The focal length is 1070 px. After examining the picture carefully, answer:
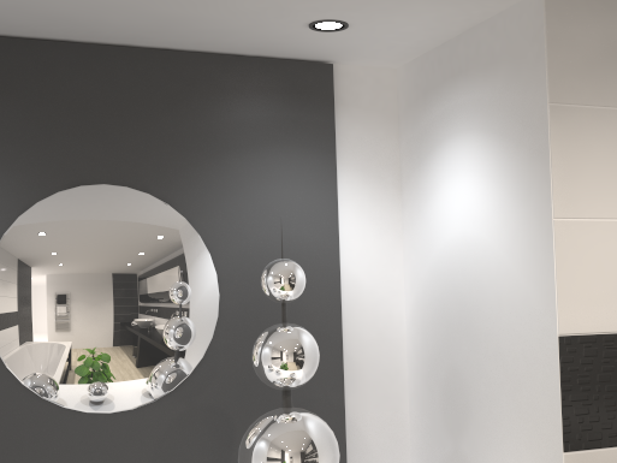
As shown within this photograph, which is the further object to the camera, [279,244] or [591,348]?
[279,244]

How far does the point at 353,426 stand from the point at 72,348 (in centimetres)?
86

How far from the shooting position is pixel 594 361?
2.52m

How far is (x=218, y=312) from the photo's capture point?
3055 mm

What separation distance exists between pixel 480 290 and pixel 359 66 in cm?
87

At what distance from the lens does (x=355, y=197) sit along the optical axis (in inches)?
129

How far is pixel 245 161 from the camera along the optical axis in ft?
10.3

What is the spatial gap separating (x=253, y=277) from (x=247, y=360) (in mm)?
239

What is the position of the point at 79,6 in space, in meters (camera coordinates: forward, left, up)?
(2.69, 0.55, 0.54)

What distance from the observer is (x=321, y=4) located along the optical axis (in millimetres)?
2679

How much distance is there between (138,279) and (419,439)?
3.17ft

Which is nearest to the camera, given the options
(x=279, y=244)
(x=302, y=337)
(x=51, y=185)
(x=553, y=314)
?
(x=553, y=314)

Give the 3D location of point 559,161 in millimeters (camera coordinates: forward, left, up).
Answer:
(2536, -606, 169)

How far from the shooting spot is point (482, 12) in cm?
276

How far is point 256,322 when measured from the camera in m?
3.09

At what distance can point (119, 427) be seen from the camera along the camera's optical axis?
2.93 metres

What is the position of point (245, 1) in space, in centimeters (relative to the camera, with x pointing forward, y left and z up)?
(266, 15, 56)

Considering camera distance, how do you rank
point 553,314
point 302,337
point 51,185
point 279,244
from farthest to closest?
point 279,244 > point 51,185 > point 302,337 > point 553,314

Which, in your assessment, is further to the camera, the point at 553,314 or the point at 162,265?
the point at 162,265

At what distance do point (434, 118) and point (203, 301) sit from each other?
85 centimetres

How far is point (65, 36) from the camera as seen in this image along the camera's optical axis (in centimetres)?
296

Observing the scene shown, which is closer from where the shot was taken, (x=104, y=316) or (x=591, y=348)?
(x=591, y=348)

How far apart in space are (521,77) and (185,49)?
99 cm
